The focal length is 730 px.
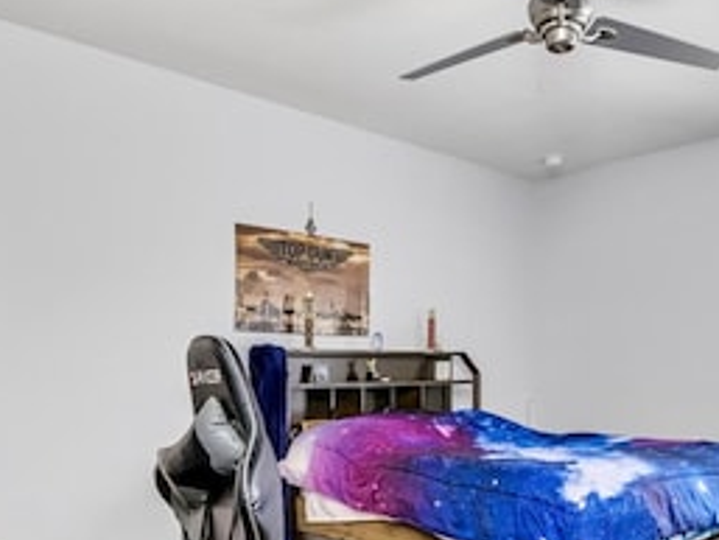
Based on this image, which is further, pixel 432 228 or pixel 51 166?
pixel 432 228

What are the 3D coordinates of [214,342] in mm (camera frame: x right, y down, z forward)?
(-319, 183, 1792)

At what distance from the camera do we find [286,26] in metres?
3.34

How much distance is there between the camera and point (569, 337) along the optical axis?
199 inches

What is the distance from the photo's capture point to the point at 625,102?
3.86 meters

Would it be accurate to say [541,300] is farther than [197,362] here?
Yes

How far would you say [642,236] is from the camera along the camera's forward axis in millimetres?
4660

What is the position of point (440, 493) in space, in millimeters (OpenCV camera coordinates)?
(316, 853, 2668)

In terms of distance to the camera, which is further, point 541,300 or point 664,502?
point 541,300

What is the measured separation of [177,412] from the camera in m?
3.68

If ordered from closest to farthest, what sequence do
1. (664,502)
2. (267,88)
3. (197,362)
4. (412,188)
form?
(197,362) → (664,502) → (267,88) → (412,188)

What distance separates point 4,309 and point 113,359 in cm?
47

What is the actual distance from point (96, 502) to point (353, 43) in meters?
2.33

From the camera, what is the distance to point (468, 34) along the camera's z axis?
3281 millimetres

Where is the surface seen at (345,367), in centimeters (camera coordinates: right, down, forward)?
(-5, 59, 428)

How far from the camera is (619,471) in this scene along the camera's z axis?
241 centimetres

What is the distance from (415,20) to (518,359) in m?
2.78

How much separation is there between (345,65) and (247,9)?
1.97 ft

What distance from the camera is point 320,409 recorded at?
412 cm

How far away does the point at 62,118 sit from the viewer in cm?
359

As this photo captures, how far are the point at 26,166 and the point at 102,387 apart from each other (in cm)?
98

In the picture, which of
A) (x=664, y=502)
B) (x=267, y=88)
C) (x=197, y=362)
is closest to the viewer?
(x=197, y=362)

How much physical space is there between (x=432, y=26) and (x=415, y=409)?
2263mm
